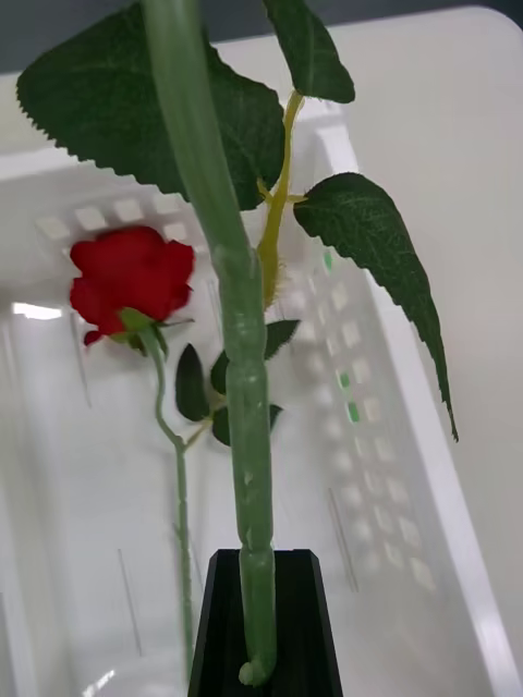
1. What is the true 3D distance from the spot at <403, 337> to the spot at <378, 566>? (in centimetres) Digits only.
17.7
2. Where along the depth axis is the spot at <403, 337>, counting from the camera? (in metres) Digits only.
0.231
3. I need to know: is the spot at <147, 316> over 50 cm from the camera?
no
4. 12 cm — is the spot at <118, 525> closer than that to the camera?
no
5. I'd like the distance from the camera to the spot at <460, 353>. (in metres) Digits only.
0.338
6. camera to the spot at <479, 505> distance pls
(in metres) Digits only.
0.317
